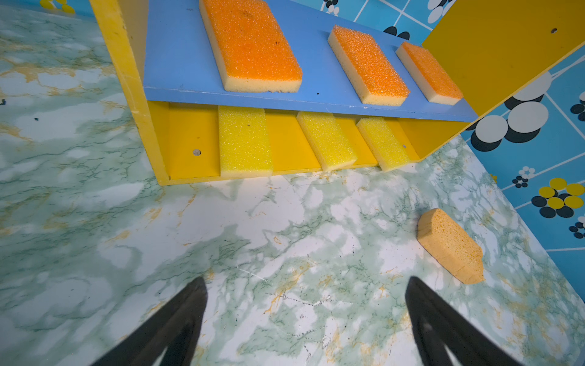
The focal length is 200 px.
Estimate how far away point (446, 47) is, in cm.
42.0
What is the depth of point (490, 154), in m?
0.641
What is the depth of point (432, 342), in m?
0.080
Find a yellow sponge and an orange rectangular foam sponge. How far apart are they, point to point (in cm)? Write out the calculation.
Yellow sponge: at (244, 141), depth ≈ 29.1 cm
Orange rectangular foam sponge: at (257, 62), depth ≈ 17.9 cm
Offset across the image ≈ 6.4 cm
Depth offset = 29.1 − 17.9 = 11.2 cm
Straight-line distance = √(offset across the image² + depth offset²) = √(6.4² + 11.2²) = 12.9 cm
